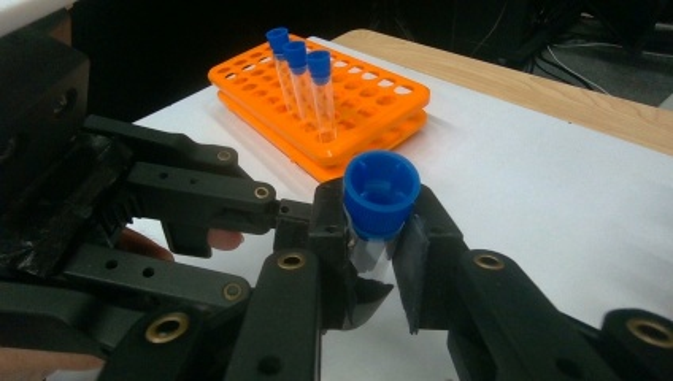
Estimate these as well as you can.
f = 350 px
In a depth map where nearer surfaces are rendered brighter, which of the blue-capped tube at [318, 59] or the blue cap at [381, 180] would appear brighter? The blue cap
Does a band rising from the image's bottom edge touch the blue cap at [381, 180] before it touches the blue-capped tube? Yes
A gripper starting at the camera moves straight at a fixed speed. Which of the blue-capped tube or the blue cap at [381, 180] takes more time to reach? The blue-capped tube
